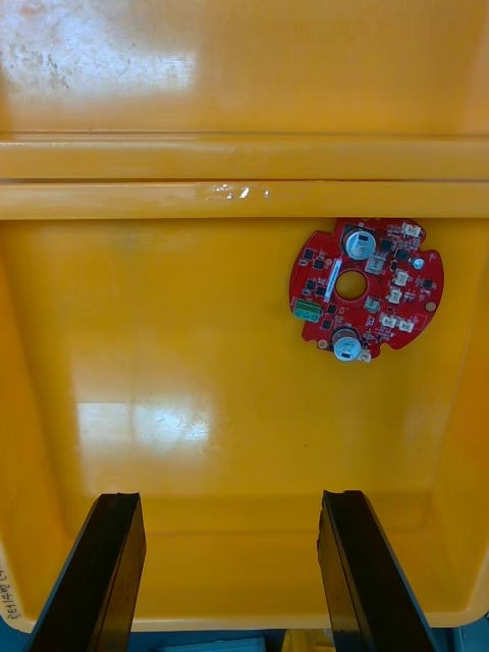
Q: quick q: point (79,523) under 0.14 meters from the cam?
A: no
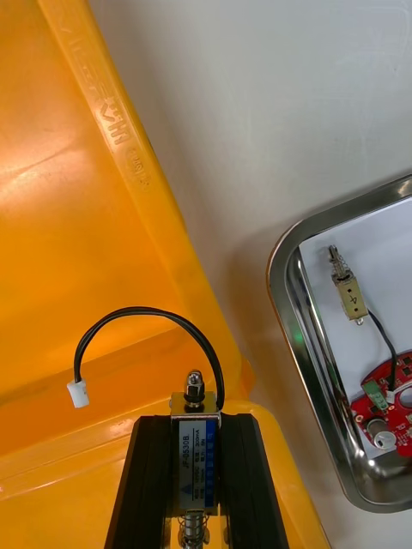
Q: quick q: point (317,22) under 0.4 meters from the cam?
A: yes
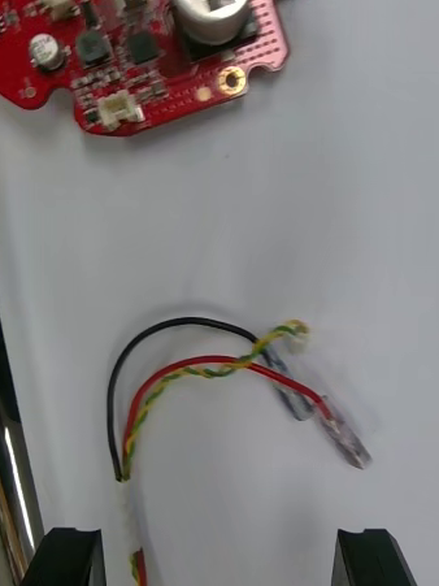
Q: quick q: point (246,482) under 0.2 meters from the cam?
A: yes
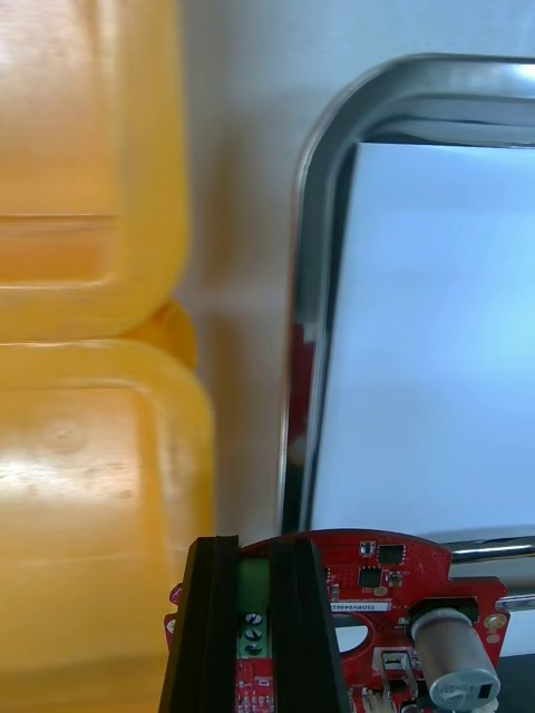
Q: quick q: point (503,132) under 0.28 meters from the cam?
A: yes
